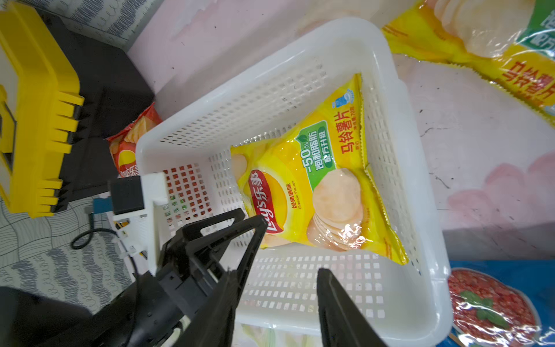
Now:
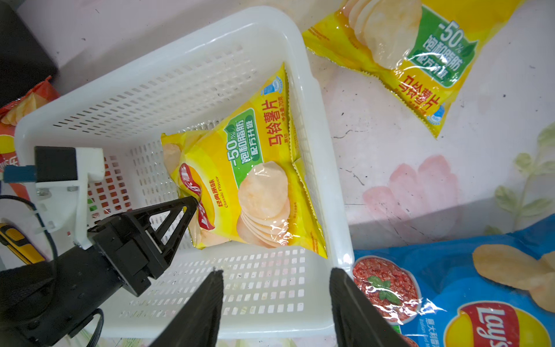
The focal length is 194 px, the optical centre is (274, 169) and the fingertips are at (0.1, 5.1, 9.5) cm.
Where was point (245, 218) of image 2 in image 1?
[317, 220]
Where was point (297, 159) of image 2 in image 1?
[368, 166]
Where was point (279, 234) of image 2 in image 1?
[352, 237]
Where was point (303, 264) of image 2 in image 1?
[377, 270]
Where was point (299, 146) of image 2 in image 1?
[371, 153]
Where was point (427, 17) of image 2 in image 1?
out of view
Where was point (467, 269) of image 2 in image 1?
out of view
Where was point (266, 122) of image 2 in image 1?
[338, 131]
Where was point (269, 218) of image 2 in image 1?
[341, 221]
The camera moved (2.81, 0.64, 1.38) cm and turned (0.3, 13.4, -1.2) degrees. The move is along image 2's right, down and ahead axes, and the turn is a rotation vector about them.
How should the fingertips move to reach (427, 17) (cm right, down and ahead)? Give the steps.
Match in image 1: out of view, so can't triangulate
Depth by eye ≈ 15.6 cm
Right of the camera ≈ 12.3 cm
Down from the camera ≈ -11.4 cm
From the fingertips = (right, down, depth) - fingertips = (12.3, -11.4, 15.6) - (0.1, 5.1, 9.5) = (12.2, -16.5, 6.1) cm
Between the fingers? no
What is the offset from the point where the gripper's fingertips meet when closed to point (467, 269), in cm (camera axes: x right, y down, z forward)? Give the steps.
Match in image 1: out of view, so can't triangulate
Depth by eye ≈ 18.3 cm
Right of the camera ≈ 18.2 cm
Down from the camera ≈ 8.8 cm
From the fingertips = (right, down, depth) - fingertips = (18.2, 8.8, 18.3) - (0.1, 5.1, 9.5) = (18.1, 3.7, 8.8) cm
Between the fingers? no
